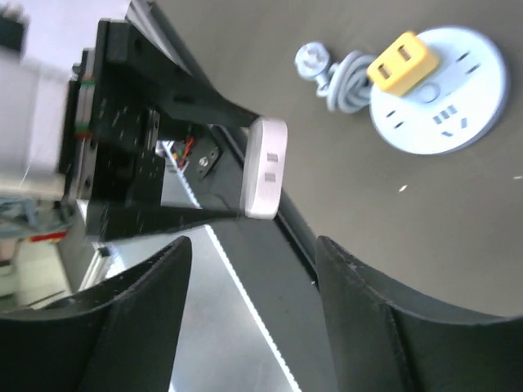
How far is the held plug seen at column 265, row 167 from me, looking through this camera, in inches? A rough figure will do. 8 in
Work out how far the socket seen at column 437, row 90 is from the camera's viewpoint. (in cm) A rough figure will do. 26 cm
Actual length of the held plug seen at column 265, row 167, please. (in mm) 64 mm
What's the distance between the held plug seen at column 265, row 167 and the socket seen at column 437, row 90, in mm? 166 mm
